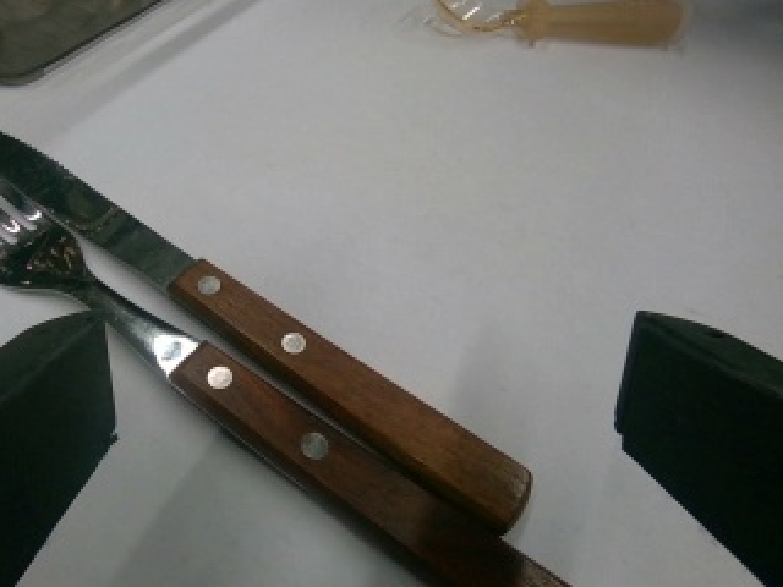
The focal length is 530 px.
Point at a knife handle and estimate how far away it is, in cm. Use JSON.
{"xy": [451, 458], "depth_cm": 11.4}
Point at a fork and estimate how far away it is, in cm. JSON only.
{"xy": [23, 250], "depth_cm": 14.5}
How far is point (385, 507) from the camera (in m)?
0.108
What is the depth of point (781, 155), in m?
0.213
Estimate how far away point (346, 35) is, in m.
0.234
